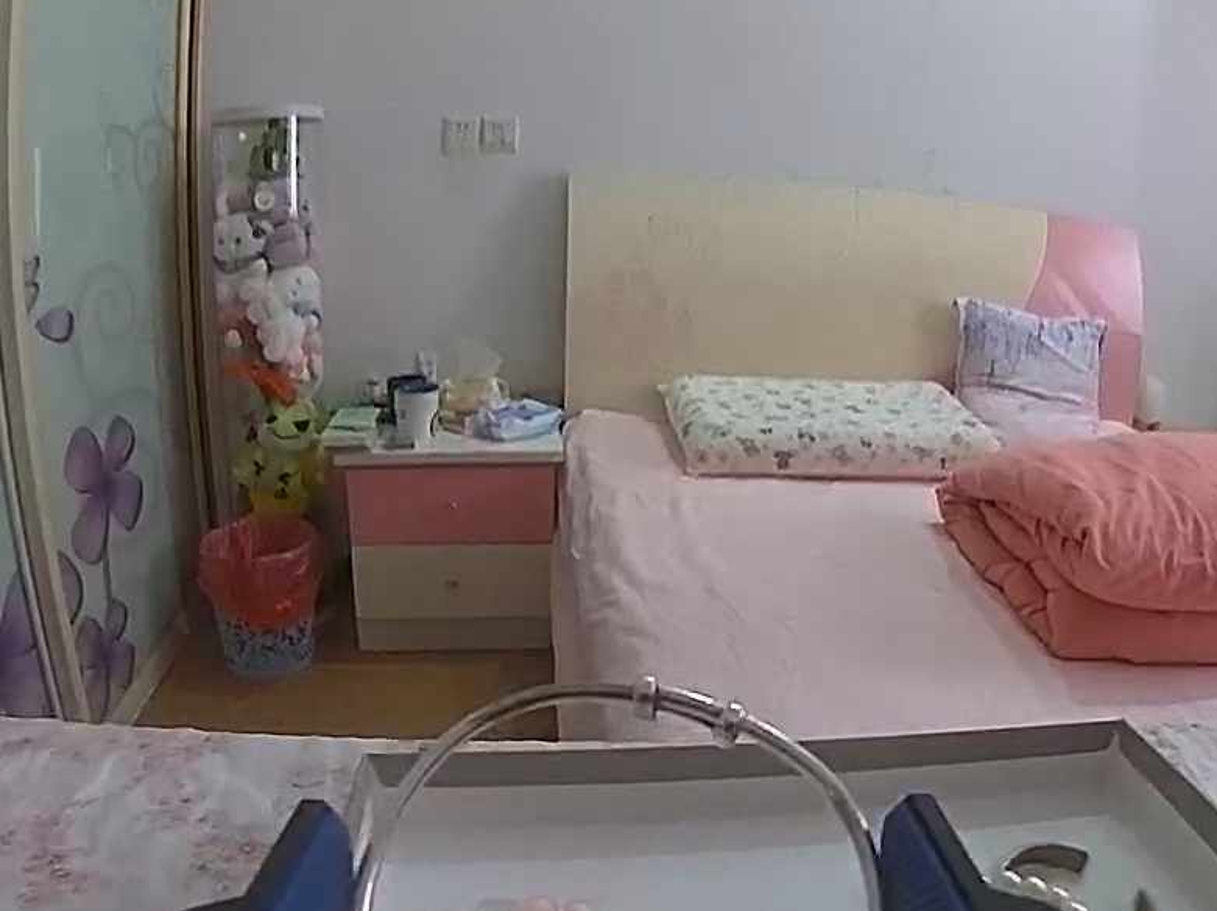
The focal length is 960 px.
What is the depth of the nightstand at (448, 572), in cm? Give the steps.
Real size ≈ 46.6 cm
Opposite edges: (447, 435), (449, 648)
Apparent size = sqrt((449 - 447)^2 + (648 - 435)^2) = 213 px
Distance from the camera = focal length * real size / apparent size = 960 * 46.6 / 213 = 210.0 cm
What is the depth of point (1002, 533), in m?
1.44
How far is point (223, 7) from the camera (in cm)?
180.9
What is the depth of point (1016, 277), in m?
2.15
